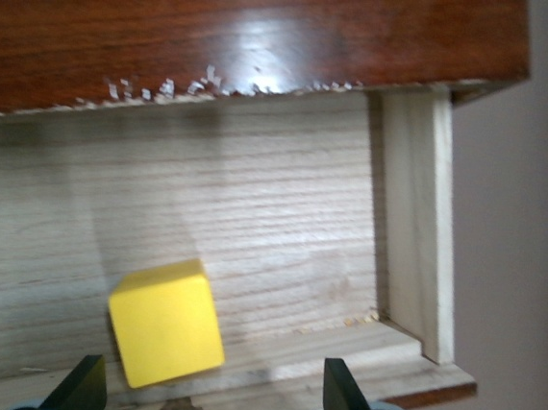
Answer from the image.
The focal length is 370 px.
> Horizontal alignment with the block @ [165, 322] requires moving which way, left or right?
left
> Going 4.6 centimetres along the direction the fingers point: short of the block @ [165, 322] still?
no
